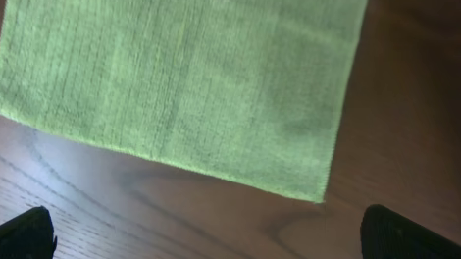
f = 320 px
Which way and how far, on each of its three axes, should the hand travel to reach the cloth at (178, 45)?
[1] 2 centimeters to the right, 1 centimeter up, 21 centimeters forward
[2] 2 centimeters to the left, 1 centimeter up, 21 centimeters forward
2
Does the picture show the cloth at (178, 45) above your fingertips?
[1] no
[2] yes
2
